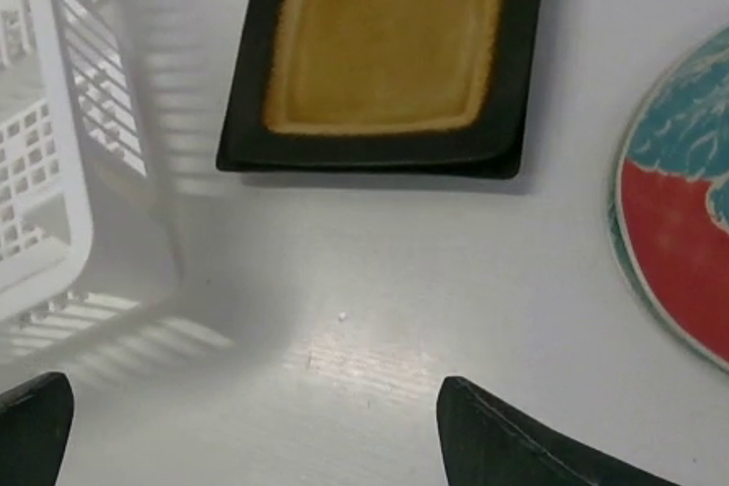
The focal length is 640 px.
<question>From the jaws, how far left or right is the amber plate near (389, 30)?
Options: left: 81mm | right: 81mm</question>
<answer>right: 81mm</answer>
<question>Distance from the jaw tips to the amber plate along the approach axis?
Options: 161mm | 343mm</question>
<answer>343mm</answer>
